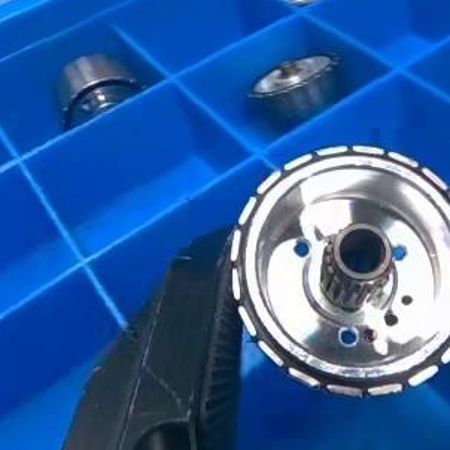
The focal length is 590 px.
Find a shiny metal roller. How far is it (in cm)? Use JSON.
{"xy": [355, 257], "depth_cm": 8.8}
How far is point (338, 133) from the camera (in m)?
0.176
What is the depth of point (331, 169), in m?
0.093
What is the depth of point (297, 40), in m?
0.211
